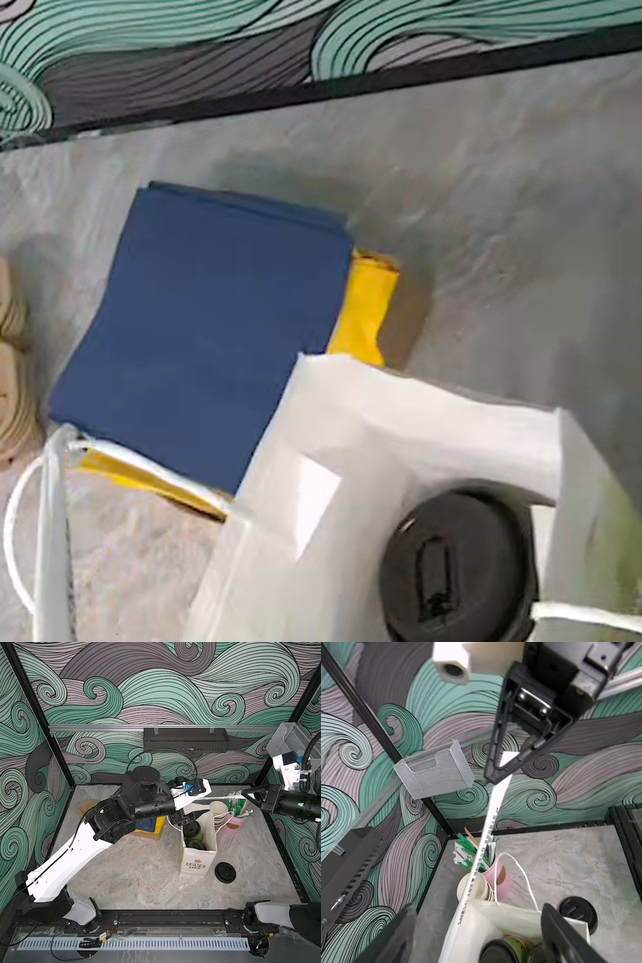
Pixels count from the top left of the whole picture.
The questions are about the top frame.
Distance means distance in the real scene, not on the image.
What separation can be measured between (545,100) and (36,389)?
1.607 ft

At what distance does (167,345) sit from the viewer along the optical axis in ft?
2.33

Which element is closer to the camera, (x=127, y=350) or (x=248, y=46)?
(x=127, y=350)

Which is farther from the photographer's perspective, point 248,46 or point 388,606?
point 248,46

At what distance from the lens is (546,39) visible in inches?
31.24

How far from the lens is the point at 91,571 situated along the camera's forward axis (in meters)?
0.70

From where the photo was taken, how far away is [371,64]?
851mm

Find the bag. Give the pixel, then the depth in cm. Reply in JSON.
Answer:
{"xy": [277, 491], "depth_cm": 39.5}

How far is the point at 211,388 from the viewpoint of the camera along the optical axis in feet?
2.25

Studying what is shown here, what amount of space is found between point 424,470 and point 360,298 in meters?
0.20

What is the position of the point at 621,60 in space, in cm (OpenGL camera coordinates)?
(20.2, 17.6, -73.2)

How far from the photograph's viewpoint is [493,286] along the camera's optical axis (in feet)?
2.26

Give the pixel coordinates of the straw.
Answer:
(50, 625)

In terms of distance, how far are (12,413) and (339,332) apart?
286 millimetres

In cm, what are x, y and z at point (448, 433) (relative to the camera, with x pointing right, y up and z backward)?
(4.9, -4.7, -41.6)

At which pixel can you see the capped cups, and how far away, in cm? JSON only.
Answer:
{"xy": [456, 580], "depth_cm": 44.2}

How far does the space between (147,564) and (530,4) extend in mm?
512

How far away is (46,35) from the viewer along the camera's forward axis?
2.915 feet

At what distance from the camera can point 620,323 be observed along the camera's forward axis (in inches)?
25.30

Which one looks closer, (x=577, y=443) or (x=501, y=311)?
(x=577, y=443)
